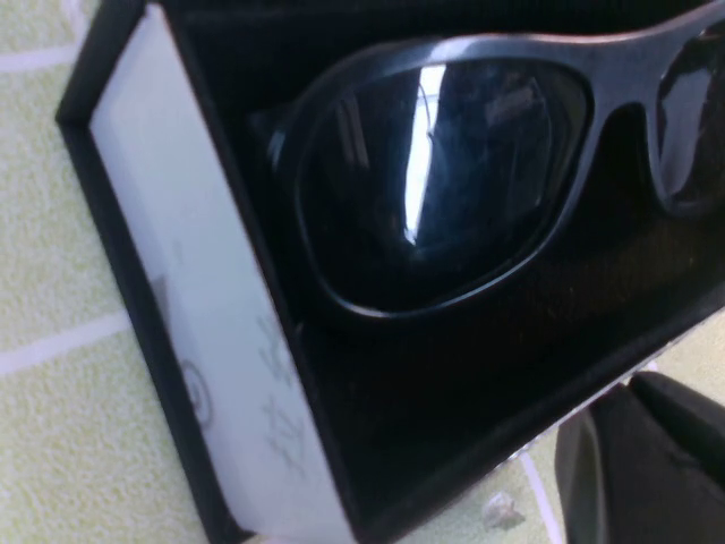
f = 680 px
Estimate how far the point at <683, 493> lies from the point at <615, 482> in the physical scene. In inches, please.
roughly 0.3 inches
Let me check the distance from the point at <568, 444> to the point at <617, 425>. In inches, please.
roughly 0.7 inches
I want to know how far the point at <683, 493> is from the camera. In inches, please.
roughly 3.0 inches
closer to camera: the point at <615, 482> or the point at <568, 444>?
the point at <615, 482>
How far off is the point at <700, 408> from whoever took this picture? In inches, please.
roughly 3.8 inches
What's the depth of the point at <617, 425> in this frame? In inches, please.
roughly 3.6 inches
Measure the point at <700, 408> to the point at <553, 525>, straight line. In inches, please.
roughly 1.1 inches
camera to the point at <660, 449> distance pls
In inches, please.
roughly 3.4 inches
